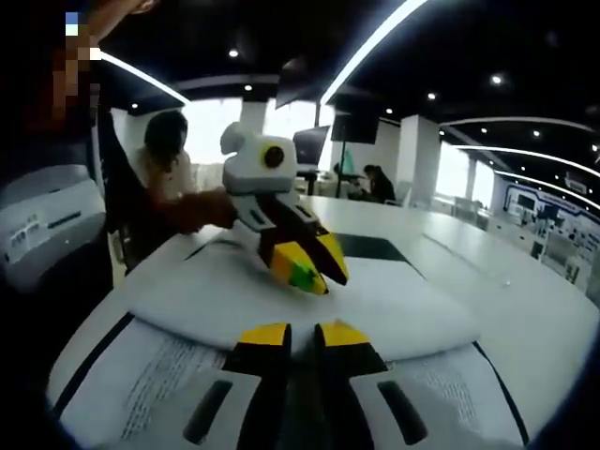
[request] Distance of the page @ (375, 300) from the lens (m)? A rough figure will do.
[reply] 0.19
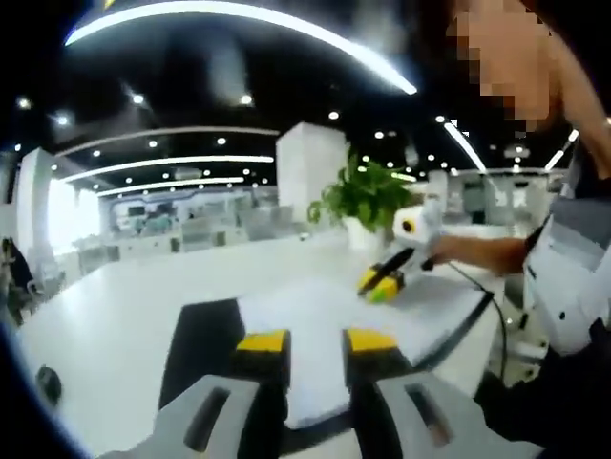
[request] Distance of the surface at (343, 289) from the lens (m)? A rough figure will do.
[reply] 0.39
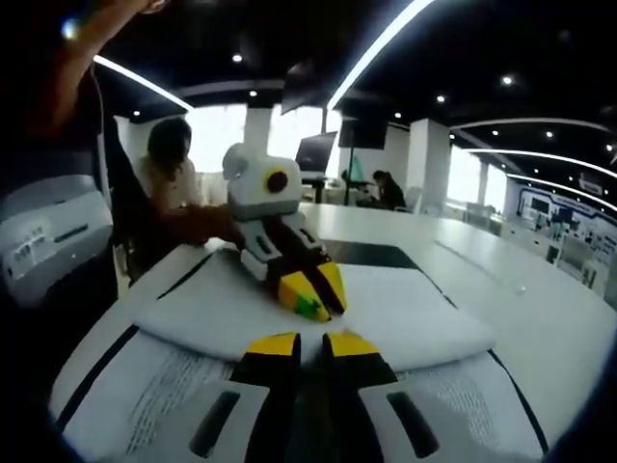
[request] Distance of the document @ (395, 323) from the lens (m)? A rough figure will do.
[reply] 0.16
